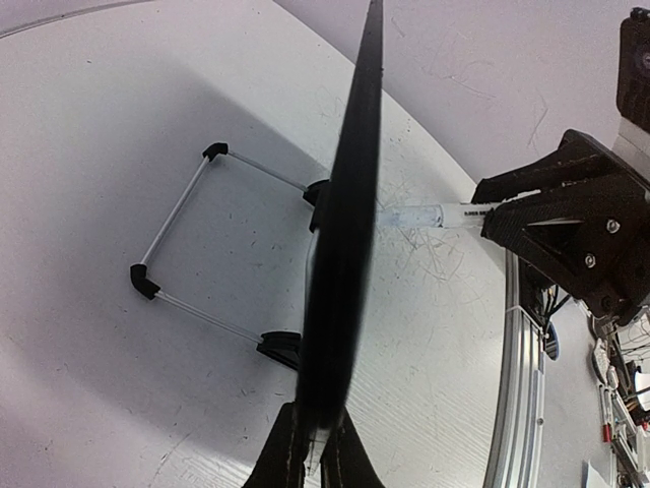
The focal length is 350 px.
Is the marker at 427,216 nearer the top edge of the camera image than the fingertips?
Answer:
Yes
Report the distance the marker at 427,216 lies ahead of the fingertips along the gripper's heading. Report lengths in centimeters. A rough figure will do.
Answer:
6
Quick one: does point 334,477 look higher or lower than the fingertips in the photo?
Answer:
Lower
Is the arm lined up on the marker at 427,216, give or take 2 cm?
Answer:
No
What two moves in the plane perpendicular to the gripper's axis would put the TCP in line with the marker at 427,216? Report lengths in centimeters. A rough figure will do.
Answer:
4 to the right, then 4 up
